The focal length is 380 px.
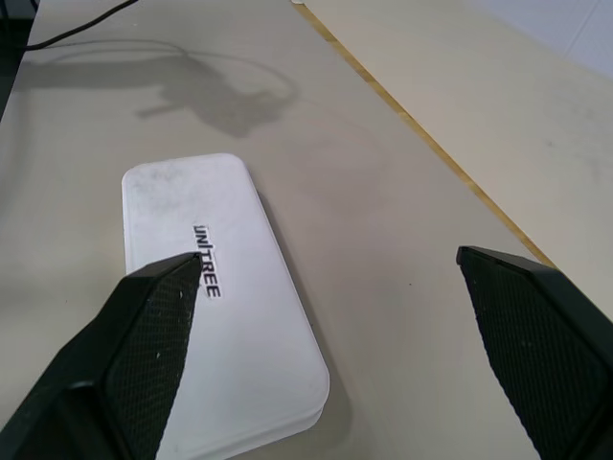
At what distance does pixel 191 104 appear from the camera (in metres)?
0.379

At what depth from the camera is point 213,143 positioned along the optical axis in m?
0.345

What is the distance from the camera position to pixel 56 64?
39.7cm

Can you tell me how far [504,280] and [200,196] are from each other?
0.223m

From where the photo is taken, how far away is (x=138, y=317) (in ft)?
0.213

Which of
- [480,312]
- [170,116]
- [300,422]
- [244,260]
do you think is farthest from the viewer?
[170,116]

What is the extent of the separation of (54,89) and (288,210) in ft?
0.906

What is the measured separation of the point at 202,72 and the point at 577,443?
1.467 ft

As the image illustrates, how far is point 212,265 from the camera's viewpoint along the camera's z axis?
231 millimetres

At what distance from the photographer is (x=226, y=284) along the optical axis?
0.223 m

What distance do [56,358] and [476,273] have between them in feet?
0.293

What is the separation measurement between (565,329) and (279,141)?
31.6 cm

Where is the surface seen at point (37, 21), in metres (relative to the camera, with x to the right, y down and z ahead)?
(-0.314, -0.249, 0.445)

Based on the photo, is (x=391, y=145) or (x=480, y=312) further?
(x=391, y=145)

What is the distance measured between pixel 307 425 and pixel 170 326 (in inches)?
5.21

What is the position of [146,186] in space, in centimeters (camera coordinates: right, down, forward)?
(-11.0, -3.1, 26.8)

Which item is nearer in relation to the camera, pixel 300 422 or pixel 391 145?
pixel 300 422

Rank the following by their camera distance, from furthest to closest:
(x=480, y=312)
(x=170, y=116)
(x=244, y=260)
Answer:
(x=170, y=116) → (x=244, y=260) → (x=480, y=312)

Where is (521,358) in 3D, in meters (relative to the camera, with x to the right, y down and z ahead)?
(0.043, 0.025, 0.073)

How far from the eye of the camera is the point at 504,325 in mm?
80

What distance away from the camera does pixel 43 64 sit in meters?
0.395

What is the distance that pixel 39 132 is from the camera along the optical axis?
0.328 meters

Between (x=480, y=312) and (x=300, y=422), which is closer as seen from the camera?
(x=480, y=312)
